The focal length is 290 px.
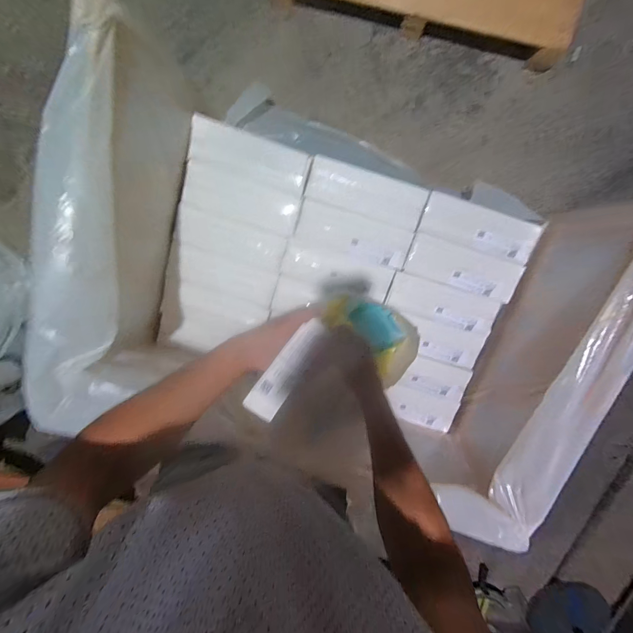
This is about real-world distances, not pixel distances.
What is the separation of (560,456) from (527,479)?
8.4 cm

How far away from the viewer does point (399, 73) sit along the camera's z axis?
3.768 ft

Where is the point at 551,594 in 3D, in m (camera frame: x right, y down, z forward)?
(1.382, 1.629, 1.760)

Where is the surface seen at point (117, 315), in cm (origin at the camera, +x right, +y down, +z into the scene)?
(-37.6, -0.4, 56.1)

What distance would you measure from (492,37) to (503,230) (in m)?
0.877

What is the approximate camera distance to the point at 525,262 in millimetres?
801

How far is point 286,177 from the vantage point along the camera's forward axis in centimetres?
79.5

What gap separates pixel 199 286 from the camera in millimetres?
811

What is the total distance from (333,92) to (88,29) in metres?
0.957

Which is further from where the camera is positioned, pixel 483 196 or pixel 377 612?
pixel 483 196

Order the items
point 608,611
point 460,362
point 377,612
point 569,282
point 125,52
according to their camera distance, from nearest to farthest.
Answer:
point 377,612, point 125,52, point 569,282, point 460,362, point 608,611

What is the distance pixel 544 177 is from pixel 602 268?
0.902 meters

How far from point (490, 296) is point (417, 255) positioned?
9.35 inches

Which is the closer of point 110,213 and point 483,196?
point 110,213

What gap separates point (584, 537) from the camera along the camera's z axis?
5.632 feet

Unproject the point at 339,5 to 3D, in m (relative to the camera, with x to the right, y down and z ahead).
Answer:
(0.086, -1.149, 1.062)

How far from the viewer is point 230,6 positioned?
113.1 centimetres

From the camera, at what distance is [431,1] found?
1045mm

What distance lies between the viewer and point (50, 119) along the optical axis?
1.458ft

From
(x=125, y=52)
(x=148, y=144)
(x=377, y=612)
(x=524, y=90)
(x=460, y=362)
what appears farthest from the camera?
(x=524, y=90)

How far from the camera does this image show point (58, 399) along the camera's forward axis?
1.732 feet

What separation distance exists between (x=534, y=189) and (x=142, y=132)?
156.6 centimetres
